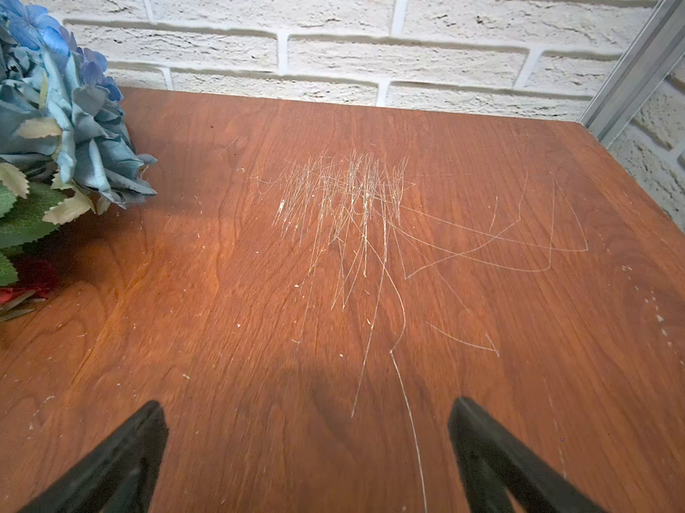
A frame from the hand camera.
[request] How far is the spot at pixel (629, 204) away from the spot at pixel (383, 473) (centimetres)? Round it. Write numbers in words.
[reply] thirty-three centimetres
[request] Distance, the spot at pixel (578, 279) to the spot at pixel (640, 129) (centimetres)? Round it. Write numbers in words.
[reply] twenty-eight centimetres
[request] Can you see whether the spot at pixel (383, 473) or the spot at pixel (315, 125) is farther from the camera?
[reply] the spot at pixel (315, 125)
[request] Please tell me the depth of the spot at pixel (629, 204) as seen from the camera. In centimetres, please. Round it. Write numbers in words.
[reply] thirty-one centimetres
